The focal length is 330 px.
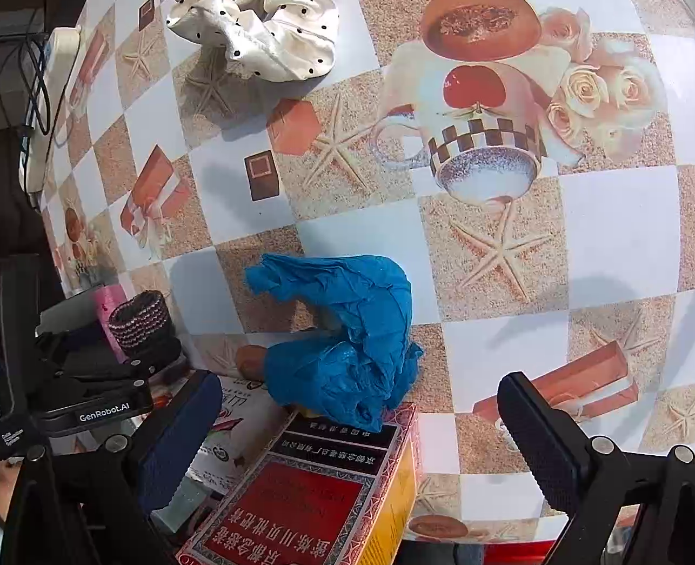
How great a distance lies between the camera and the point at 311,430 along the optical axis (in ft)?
0.599

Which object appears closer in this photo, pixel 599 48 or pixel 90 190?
pixel 599 48

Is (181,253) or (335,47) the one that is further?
(181,253)

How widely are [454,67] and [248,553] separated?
228mm

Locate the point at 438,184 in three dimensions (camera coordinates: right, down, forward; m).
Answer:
(0.040, -0.044, 0.139)

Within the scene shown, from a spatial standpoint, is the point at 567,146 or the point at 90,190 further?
the point at 90,190

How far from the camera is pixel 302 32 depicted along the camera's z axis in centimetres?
11.1

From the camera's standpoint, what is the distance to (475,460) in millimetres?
191

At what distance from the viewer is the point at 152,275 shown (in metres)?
0.245

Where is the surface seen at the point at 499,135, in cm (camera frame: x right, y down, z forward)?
(6.4, -6.2, 12.0)

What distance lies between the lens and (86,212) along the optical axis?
0.866ft

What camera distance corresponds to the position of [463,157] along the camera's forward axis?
0.427 ft

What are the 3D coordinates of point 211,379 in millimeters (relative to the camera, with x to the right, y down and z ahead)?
(-47, 33, 105)

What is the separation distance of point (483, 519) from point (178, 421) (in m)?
0.254

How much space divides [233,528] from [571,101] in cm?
24.3

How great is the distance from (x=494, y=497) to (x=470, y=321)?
157mm

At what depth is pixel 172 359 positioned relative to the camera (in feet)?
0.687

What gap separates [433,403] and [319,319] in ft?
0.278

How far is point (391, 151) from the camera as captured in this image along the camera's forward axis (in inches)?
5.55

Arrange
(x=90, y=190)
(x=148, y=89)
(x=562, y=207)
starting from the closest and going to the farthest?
1. (x=562, y=207)
2. (x=148, y=89)
3. (x=90, y=190)

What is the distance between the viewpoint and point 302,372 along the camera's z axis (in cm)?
14.7

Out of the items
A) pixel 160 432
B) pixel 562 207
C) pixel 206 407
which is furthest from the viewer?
pixel 562 207

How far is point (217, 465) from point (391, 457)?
125 millimetres
